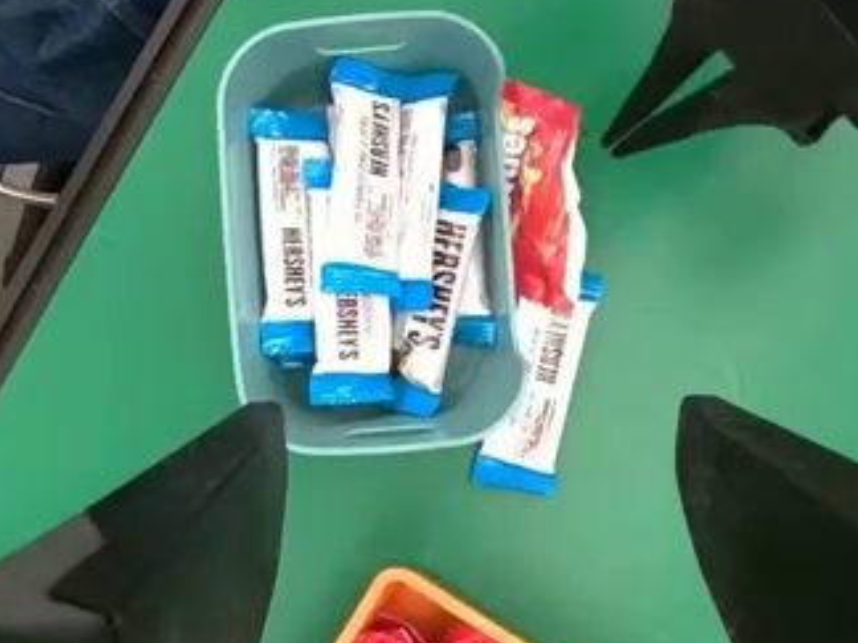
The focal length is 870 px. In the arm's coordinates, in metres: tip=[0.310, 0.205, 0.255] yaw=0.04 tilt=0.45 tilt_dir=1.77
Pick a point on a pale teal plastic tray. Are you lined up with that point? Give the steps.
Pale teal plastic tray: pixel (406, 41)
Where the gripper would land: (465, 409)
Gap right in the picture ≈ -0.022 m
Gap up in the picture ≈ 0.135 m
Picture right, in the arm's axes = (cos(yaw), sin(yaw)) = (cos(0.04), sin(0.04)) = (0.999, 0.040)
Picture up, in the arm's axes = (-sin(yaw), cos(yaw)) = (-0.040, 0.999)
Move = gap right * picture right + gap up * picture up = -0.022 * (0.999, 0.040) + 0.135 * (-0.040, 0.999) = (-0.027, 0.134) m
New position = tip + move = (0.310, 0.205) + (-0.027, 0.134) = (0.283, 0.339) m
Distance to move = sqrt((-0.027)^2 + 0.134^2) = 0.137 m
Lined up (within 0.02 m)? 0.137 >= 0.02, so no
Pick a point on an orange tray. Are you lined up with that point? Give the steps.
Orange tray: pixel (393, 591)
Where the gripper would land: (465, 409)
Gap right in the picture ≈ -0.029 m
Gap up in the picture ≈ -0.071 m
Picture right, in the arm's axes = (cos(yaw), sin(yaw)) = (cos(0.04), sin(0.04)) = (0.999, 0.040)
Picture up, in the arm's axes = (-sin(yaw), cos(yaw)) = (-0.040, 0.999)
Move = gap right * picture right + gap up * picture up = -0.029 * (0.999, 0.040) + (-0.071) * (-0.040, 0.999) = (-0.026, -0.072) m
New position = tip + move = (0.310, 0.205) + (-0.026, -0.072) = (0.284, 0.133) m
Distance to move = sqrt((-0.026)^2 + (-0.072)^2) = 0.077 m
Lined up (within 0.02 m)? 0.077 >= 0.02, so no
